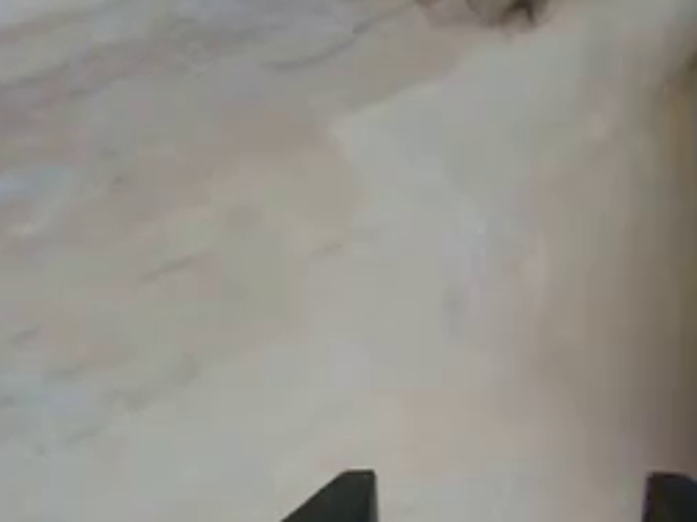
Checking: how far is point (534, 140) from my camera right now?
approximately 17.7 cm
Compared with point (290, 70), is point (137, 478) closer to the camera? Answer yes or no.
yes
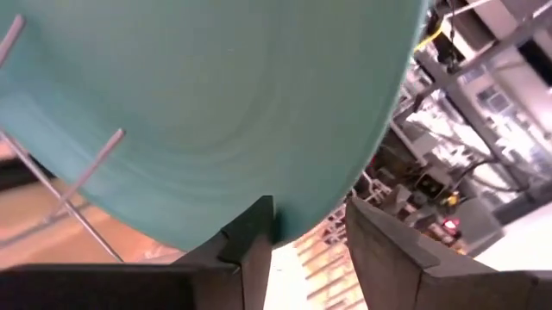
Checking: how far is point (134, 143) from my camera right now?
approximately 16.3 cm
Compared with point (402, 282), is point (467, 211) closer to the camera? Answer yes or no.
no
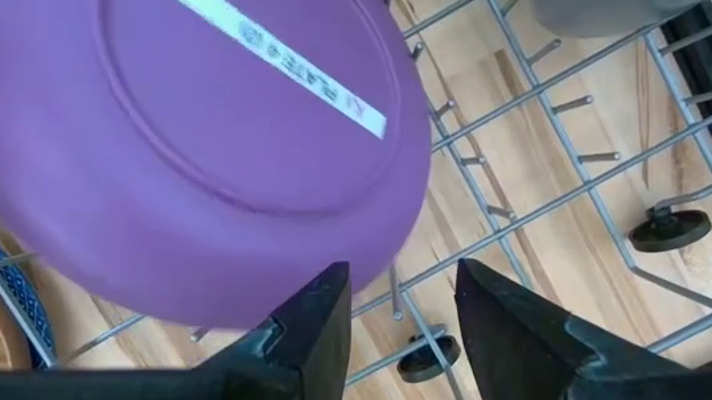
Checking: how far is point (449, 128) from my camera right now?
approximately 29.7 cm
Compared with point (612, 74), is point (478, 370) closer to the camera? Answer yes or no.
yes
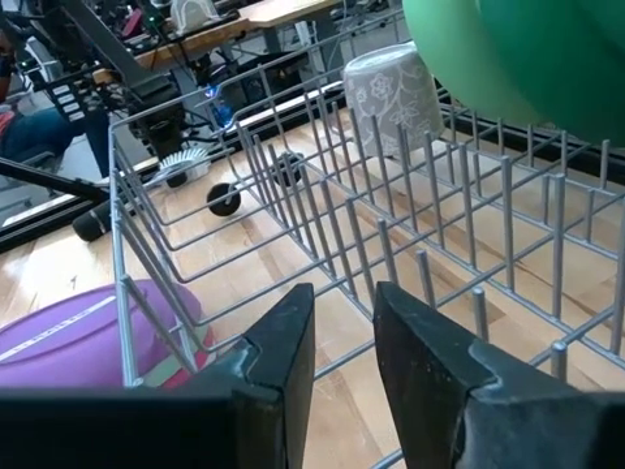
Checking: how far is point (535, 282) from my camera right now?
approximately 32.2 cm
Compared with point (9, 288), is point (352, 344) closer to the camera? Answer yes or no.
yes
